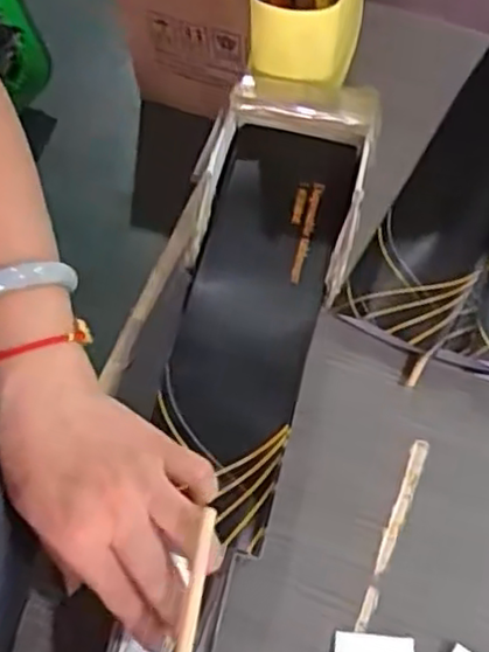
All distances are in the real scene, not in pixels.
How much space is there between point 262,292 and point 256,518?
143mm

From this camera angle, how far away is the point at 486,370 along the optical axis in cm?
50.2

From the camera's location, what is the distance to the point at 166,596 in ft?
1.258

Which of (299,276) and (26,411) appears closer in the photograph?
(26,411)

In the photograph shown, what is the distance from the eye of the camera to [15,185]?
1.385 ft

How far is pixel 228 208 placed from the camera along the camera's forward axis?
0.531 metres

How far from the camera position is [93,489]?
1.214 ft

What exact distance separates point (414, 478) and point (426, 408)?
1.79 inches

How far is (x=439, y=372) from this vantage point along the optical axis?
1.679ft

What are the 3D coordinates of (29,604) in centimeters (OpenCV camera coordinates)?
(-12.2, 15.8, 45.3)

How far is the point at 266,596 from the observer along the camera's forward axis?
0.456 metres

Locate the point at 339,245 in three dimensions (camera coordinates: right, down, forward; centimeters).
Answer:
(6.1, -5.2, 50.9)

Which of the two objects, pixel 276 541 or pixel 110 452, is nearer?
pixel 110 452

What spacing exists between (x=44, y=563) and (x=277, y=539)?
0.135 metres

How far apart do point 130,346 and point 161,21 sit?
83.9cm

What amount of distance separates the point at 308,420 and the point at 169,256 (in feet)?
0.507

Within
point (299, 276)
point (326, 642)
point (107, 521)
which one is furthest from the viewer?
point (299, 276)

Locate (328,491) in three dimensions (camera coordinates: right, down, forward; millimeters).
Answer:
(52, 101, 486)

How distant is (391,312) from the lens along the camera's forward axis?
1.687ft

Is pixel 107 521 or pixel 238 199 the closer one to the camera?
pixel 107 521

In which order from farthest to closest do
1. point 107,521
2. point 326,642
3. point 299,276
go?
point 299,276
point 326,642
point 107,521

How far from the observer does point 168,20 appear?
1203mm

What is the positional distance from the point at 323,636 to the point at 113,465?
0.167 metres
